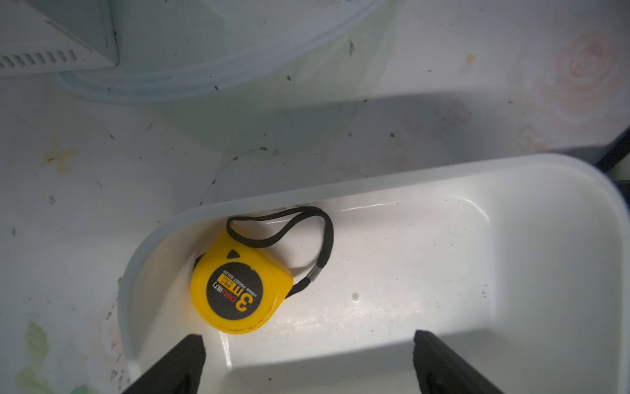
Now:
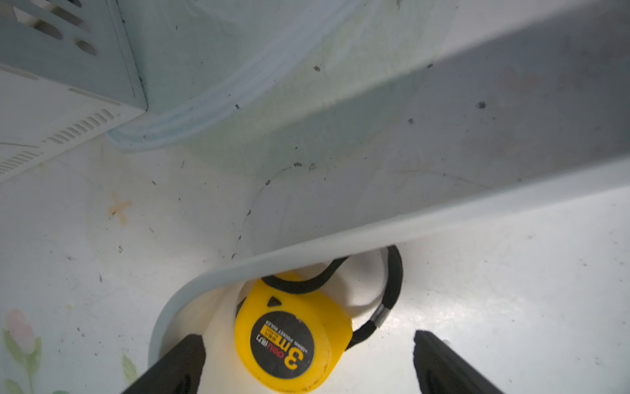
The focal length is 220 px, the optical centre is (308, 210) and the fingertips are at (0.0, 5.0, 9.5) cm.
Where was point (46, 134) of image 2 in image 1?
out of view
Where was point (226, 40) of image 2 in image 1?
[214, 30]
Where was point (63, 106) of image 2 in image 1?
[30, 34]
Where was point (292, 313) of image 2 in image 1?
[248, 264]
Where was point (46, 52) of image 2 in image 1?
out of view
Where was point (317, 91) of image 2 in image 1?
[287, 95]
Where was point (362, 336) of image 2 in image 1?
[299, 288]
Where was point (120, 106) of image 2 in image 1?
[91, 53]
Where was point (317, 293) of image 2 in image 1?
[268, 253]
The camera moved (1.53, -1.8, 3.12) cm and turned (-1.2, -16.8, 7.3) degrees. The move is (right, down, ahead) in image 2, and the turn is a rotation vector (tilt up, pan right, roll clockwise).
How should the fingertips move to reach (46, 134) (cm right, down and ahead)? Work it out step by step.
In image 1: out of view, so can't triangulate
Depth ≈ 13.8 cm
Right of the camera ≈ -16.4 cm
Down from the camera ≈ -4.6 cm
From the fingertips = (right, down, depth) - fingertips = (-16.4, -4.6, 13.8) - (0.0, 5.0, 9.5) = (-16.4, -9.6, 4.3) cm
Between the fingers? no
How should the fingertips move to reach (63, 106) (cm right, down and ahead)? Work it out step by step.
In image 1: (30, 34)
Lens distortion: small
Corrected for the turn = (30, 34) rotated by (1.2, 16.8, -7.3) degrees = (139, 97)
Parallax in x = 139 - 63 = 76 px
Pixels from centre = 139 - 308 = -169 px
Depth = (focal length × move right - pixels from centre × move ahead) / parallax = (220 × 1.53 - (-169) × 3.12) / 76 = (336.6 - (-527.28)) / 76 = 863.88 / 76 = 11.4 cm
Right of the camera ≈ -12.6 cm
Down from the camera ≈ -5.1 cm
From the fingertips = (right, down, depth) - fingertips = (-12.6, -5.1, 11.4) - (0.0, 5.0, 9.5) = (-12.6, -10.1, 1.9) cm
Between the fingers? no
